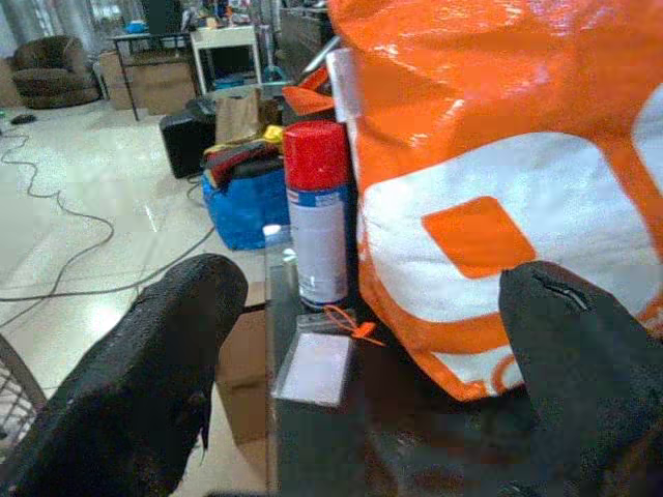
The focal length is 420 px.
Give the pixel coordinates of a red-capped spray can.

(318, 217)

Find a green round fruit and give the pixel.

green round fruit not found

